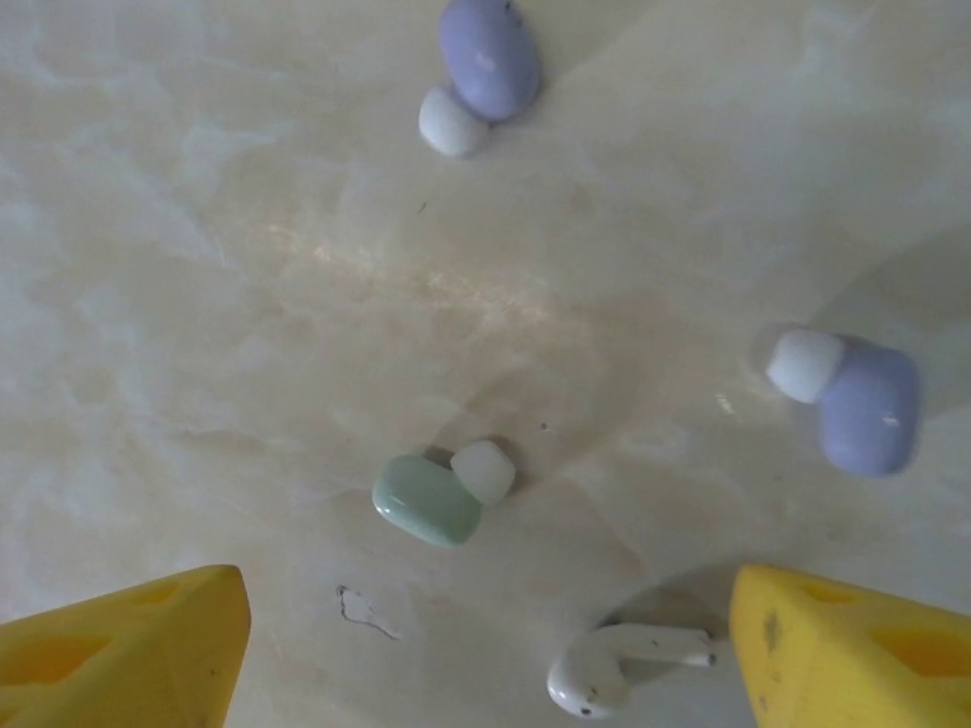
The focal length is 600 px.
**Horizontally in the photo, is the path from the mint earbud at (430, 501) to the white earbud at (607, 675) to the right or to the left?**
right

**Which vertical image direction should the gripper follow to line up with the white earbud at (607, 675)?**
down

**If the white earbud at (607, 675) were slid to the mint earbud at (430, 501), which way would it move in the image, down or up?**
up

